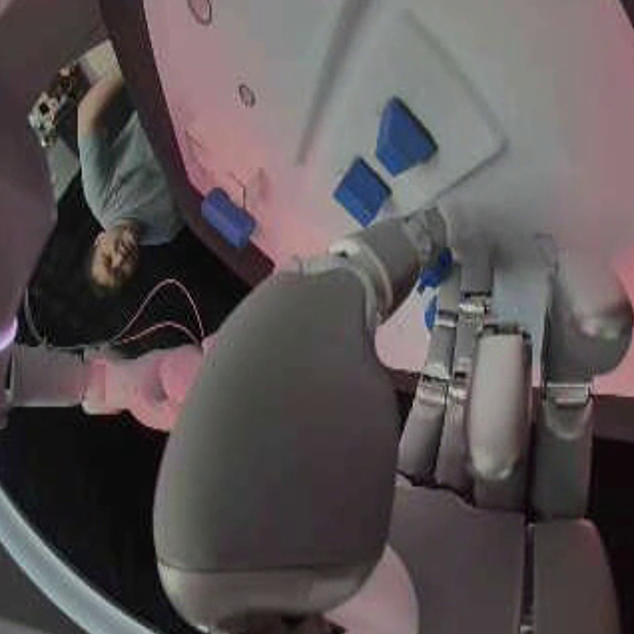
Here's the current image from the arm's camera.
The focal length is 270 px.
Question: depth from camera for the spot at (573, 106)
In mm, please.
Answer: 47 mm.

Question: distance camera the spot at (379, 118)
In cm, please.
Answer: 9.6 cm.

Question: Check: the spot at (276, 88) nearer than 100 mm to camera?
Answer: No.

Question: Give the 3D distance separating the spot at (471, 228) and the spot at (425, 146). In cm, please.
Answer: 4.7 cm.

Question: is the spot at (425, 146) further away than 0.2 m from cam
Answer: No.

